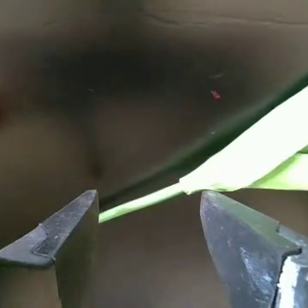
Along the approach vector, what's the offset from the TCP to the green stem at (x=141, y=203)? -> Around 1.8 centimeters to go.
